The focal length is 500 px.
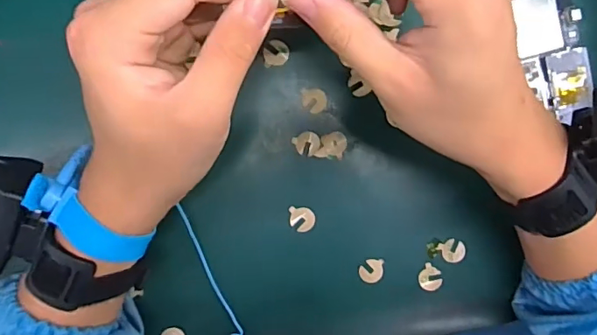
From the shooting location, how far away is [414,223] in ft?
1.210

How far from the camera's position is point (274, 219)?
364mm

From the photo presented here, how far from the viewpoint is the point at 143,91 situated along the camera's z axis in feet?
0.748

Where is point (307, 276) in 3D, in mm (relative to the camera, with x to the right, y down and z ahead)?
(7, 81, 366)

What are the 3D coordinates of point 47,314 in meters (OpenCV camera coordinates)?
(-0.137, 0.081, 0.284)

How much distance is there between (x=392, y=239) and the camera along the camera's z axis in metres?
0.369

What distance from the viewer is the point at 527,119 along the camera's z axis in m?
0.247

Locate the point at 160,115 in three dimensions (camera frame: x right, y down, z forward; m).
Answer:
(-0.061, -0.023, 0.230)

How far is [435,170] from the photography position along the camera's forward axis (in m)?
0.364

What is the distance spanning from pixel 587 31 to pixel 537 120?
0.154m

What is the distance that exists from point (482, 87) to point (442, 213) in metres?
0.160

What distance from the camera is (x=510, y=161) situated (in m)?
0.247

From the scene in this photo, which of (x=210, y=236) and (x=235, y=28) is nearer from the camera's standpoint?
(x=235, y=28)

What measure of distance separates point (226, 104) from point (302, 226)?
0.151m

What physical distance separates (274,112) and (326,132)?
40 mm

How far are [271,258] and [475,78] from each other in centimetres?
20.3

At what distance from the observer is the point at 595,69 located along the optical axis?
1.170 ft

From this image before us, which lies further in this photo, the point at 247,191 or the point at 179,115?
the point at 247,191

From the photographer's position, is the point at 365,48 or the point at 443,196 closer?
the point at 365,48

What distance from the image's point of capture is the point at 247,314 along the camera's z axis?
36.1 cm

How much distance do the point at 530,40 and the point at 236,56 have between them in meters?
0.235
